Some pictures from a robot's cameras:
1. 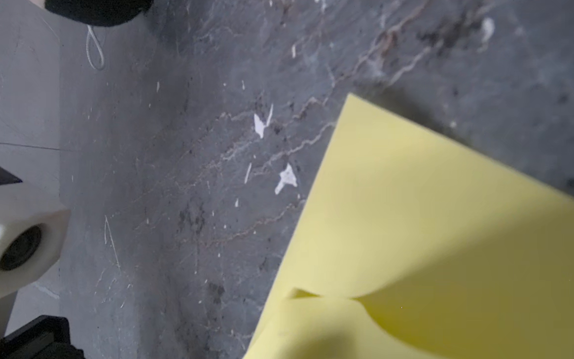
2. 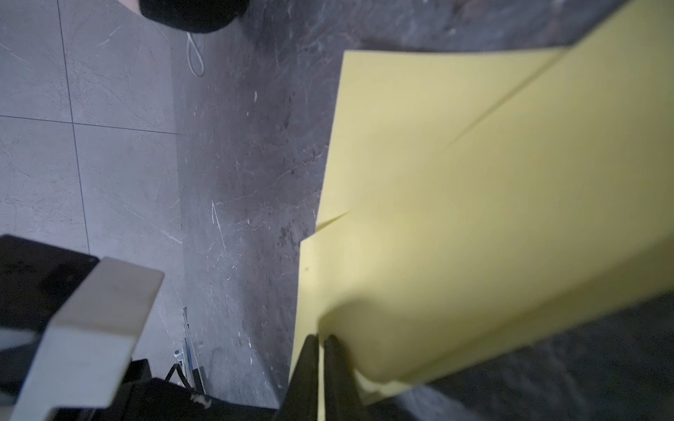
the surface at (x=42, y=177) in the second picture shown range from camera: 47.1 cm
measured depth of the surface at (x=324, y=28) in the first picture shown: 10.1 cm
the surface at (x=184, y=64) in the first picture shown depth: 17.7 cm
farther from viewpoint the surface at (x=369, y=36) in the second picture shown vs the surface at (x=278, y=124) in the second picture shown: The surface at (x=278, y=124) in the second picture shown
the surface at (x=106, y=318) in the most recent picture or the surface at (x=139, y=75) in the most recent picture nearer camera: The surface at (x=106, y=318) in the most recent picture
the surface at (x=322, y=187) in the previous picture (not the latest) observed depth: 9.6 cm
